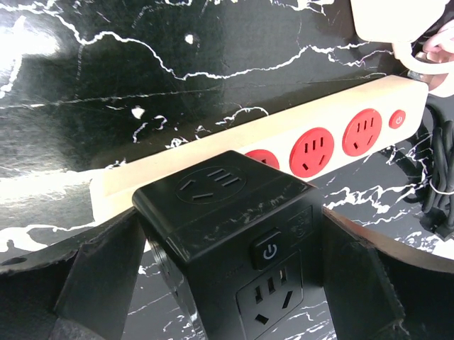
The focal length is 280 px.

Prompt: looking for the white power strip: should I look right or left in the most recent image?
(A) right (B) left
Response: A

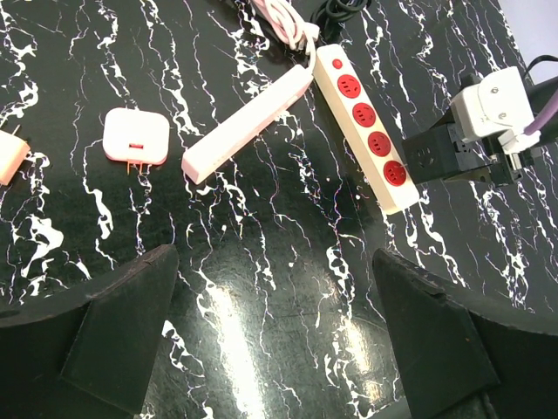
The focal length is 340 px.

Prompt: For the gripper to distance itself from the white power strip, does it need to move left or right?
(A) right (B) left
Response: B

